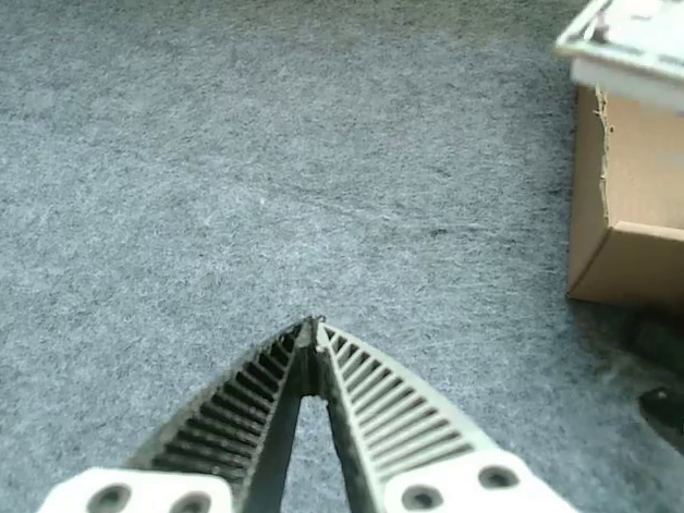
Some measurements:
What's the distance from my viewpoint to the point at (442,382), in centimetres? 19.0 cm
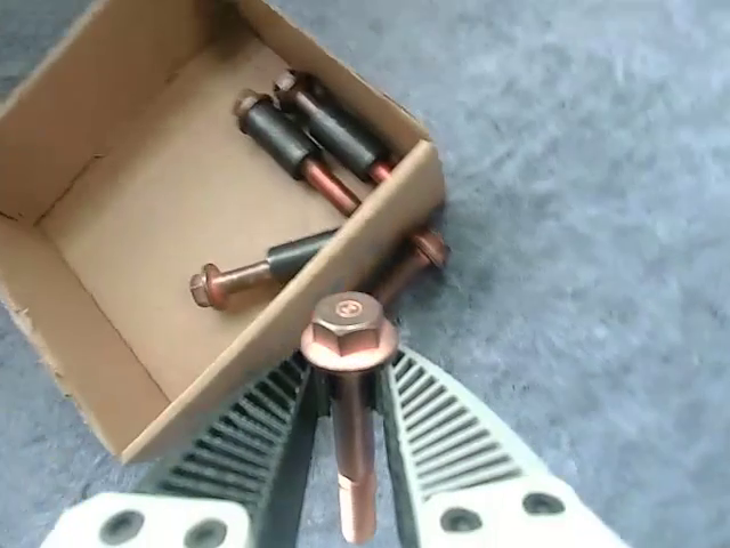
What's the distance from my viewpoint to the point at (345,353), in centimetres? 11.5 cm
